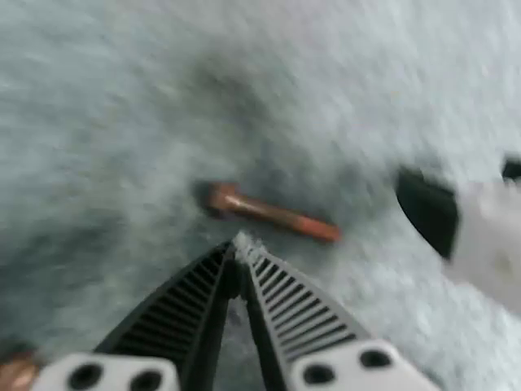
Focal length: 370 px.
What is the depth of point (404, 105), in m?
0.236
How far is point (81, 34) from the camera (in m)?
0.181
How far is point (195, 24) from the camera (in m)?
0.201
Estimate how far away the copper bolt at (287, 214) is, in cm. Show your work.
True size ≈ 7.2 cm
Edge pixels: (211, 193), (338, 228)
Size in the image = √((338 − 211)² + (228 − 193)²) = 132 px
Depth = focal length × true size ÷ size in the image = 370 × 7.2 ÷ 132 = 20.2 cm
